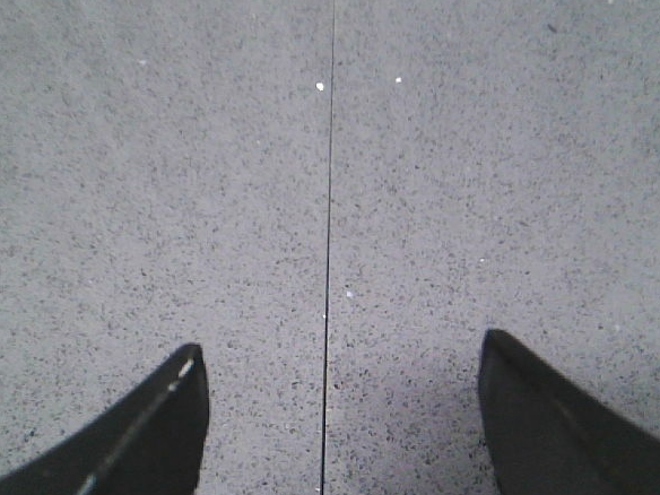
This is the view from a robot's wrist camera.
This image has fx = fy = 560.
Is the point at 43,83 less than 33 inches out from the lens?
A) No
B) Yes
B
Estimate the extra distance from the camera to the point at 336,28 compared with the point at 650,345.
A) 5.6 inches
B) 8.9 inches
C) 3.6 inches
A
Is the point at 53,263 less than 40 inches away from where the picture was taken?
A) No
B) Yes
B
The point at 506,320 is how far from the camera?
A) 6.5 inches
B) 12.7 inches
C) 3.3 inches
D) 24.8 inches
B
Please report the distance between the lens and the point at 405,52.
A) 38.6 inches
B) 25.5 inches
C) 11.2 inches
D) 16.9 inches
D
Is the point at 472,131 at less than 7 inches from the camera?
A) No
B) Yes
A
